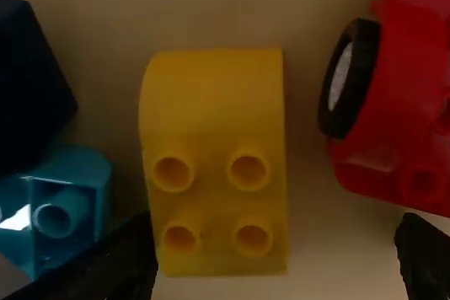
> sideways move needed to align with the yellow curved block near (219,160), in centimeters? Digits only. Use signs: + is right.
-1.2
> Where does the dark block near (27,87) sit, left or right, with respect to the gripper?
left
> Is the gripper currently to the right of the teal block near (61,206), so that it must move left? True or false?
true
